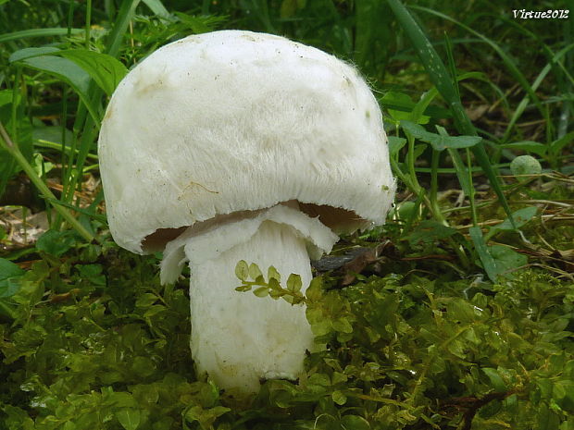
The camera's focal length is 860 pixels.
the mushroom at <243, 183>/the green leaf at <65, 75> farther from lens	The green leaf.
the mushroom at <243, 183> / the green leaf at <65, 75> distance	88 mm.
the mushroom stem at <245, 316> vs point <554, 256> closest	The mushroom stem at <245, 316>.
point <517, 301> depth from viewpoint	277 mm.
depth to the broad green leaf at <98, 67>	272 mm.
distance from camera to point <176, 103>	227 mm.
point <174, 190> depth (from camera)	227 mm.
spatial distance the mushroom stem at <245, 316> to the broad green leaf at <98, 67>	94 mm.
